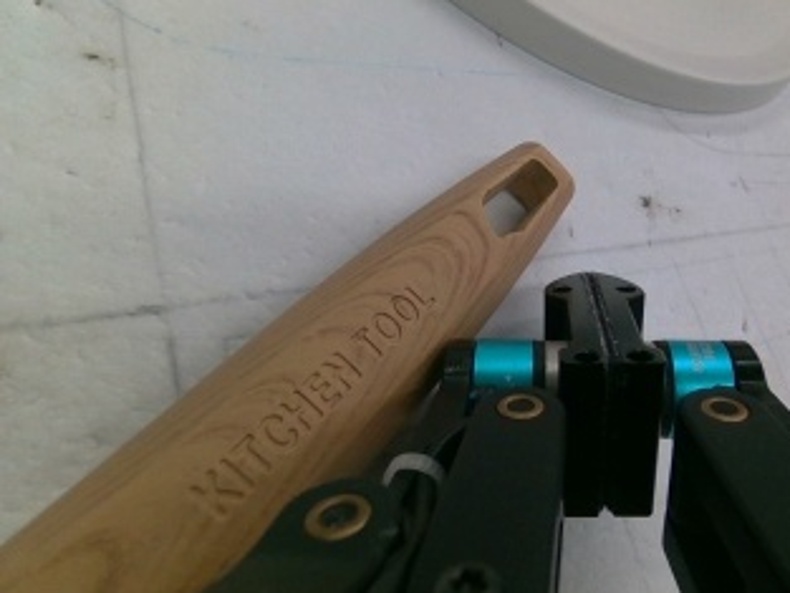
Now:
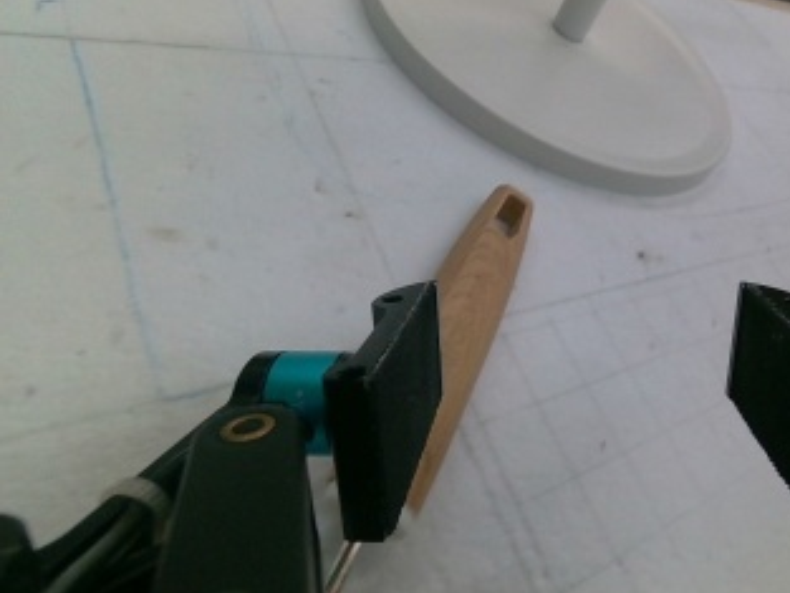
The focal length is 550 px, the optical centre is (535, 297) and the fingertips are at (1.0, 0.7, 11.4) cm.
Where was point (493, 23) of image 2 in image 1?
out of view
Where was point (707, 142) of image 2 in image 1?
[784, 44]
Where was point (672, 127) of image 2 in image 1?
[734, 13]
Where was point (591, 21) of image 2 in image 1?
out of view
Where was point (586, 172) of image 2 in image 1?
[586, 60]
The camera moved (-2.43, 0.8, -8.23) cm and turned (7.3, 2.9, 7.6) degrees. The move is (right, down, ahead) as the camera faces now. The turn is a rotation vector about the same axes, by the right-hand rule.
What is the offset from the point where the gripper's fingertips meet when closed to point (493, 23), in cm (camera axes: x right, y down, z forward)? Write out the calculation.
Same point in image 1: out of view, so can't triangulate
Estimated depth ≈ 26.1 cm
Right of the camera = (x - centre x) * depth / focal length = (493 - 535) * 26.1 / 550 = -2.0 cm
Down from the camera = (y - centre y) * depth / focal length = (23 - 297) * 26.1 / 550 = -13.0 cm
Offset = (right, down, depth) - fingertips = (-2.0, -13.0, 26.1) - (1.0, 0.7, 11.4) = (-3.0, -13.7, 14.7) cm
Between the fingers? no
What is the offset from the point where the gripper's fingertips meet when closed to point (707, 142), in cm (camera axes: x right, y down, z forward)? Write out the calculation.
Same point in image 1: (784, 44)
Lens distortion: small
Corrected for the turn = (784, 44) rotated by (-7.3, -2.9, -7.6) degrees = (711, 102)
Shift in y = 102 - 142 = -40 px
Pixels from centre = 102 - 297 = -195 px
Depth = (focal length * move down - pixels from centre * move ahead) / shift = (550 * 0.8 - (-195) * (-8.23)) / (-40) = (440 - 1604.85) / (-40) = -1164.85 / (-40) = 29.1 cm
Right of the camera = (x - centre x) * depth / focal length = (707 - 535) * 29.1 / 550 = 9.1 cm
Down from the camera = (y - centre y) * depth / focal length = (142 - 297) * 29.1 / 550 = -8.2 cm
Offset = (right, down, depth) - fingertips = (9.1, -8.2, 29.1) - (1.0, 0.7, 11.4) = (8.1, -8.9, 17.7) cm
Between the fingers? no
